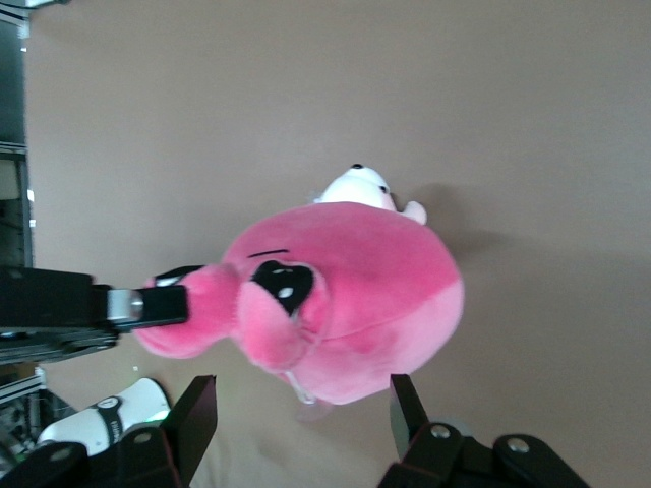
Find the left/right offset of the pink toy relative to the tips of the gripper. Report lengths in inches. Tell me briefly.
Around 0.6 inches to the right.
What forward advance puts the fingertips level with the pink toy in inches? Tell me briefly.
Around 1.1 inches to go.
